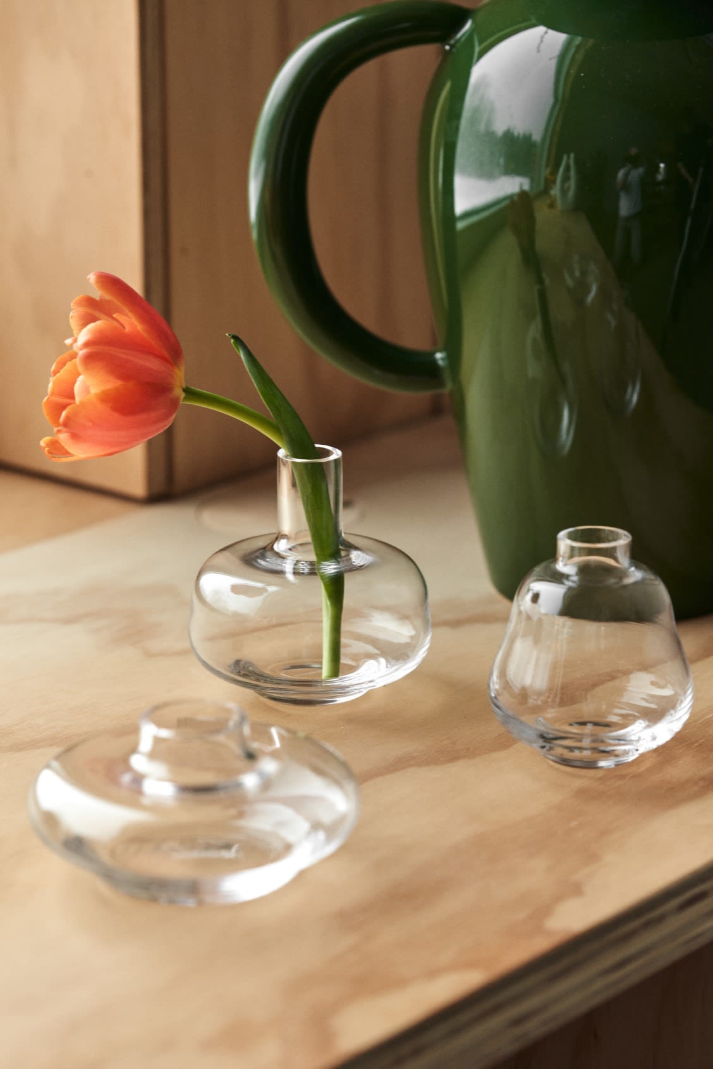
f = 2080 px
Determine the physical width of the orange tulip at x=112, y=374. Answer in a sentence.
The estimated width of the orange tulip at x=112, y=374 is 6.3 centimetres.
Does the narrow glass vase neck at x=295, y=501 measure less than 4.5 centimetres from side to side? (yes/no)
yes
How much jaw opening does the wide-mouthed glass vase at x=289, y=604 require? Answer in a sentence.
The span of the wide-mouthed glass vase at x=289, y=604 from edge to edge is 9.3 centimetres.
I'd like the real length of the green leaf at x=311, y=503, please. Answer in a sentence.
The span of the green leaf at x=311, y=503 along its longest direction is 13.6 centimetres.
closer to camera: the narrow glass vase neck at x=295, y=501 or the clear glass vase at x=197, y=805? Answer in a sentence.
Of the narrow glass vase neck at x=295, y=501 and the clear glass vase at x=197, y=805, the shallower in depth is the clear glass vase.
how big is the narrow glass vase neck at x=295, y=501 lengthwise
Answer in a sentence.
The physical length of the narrow glass vase neck at x=295, y=501 comes to roughly 4.4 centimetres.
Tell me the actual length of the tulip petal at x=117, y=418. Answer in a sentence.
The overall length of the tulip petal at x=117, y=418 works out to 4.8 centimetres.
